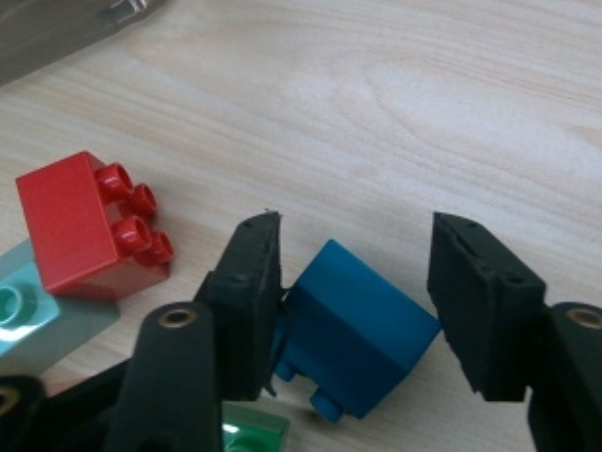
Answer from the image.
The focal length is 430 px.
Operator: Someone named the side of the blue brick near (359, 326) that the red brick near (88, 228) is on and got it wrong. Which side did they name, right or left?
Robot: Right.
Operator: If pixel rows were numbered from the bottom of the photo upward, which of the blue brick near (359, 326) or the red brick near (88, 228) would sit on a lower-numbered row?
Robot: The blue brick.
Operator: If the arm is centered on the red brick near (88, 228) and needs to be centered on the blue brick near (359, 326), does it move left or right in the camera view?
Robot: Right.
